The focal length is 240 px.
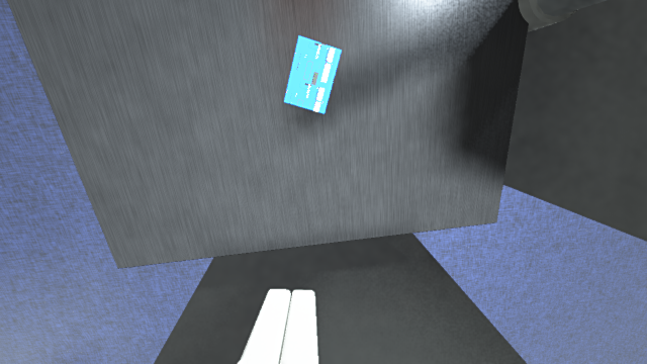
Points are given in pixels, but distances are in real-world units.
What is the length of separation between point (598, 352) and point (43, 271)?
3.23 meters

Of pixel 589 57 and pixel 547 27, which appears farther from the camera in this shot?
pixel 547 27

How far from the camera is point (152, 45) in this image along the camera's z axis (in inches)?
12.61

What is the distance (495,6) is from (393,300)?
602 millimetres

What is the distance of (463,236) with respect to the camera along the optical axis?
123.0 cm

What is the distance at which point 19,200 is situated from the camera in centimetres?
98.0

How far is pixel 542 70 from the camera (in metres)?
0.52

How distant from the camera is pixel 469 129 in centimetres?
39.6

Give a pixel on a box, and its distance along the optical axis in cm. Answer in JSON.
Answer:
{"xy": [311, 75], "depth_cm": 32.3}

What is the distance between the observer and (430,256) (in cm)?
74.5

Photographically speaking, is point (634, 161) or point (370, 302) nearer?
point (634, 161)

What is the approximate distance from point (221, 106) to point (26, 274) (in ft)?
4.86

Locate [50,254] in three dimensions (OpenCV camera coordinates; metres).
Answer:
(-1.202, 0.318, 1.060)

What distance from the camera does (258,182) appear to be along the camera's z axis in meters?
0.39

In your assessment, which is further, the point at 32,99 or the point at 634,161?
the point at 32,99

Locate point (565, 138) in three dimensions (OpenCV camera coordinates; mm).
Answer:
(494, -88, 494)

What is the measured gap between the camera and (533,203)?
120.9 centimetres

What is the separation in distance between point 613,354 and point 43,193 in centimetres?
337.0
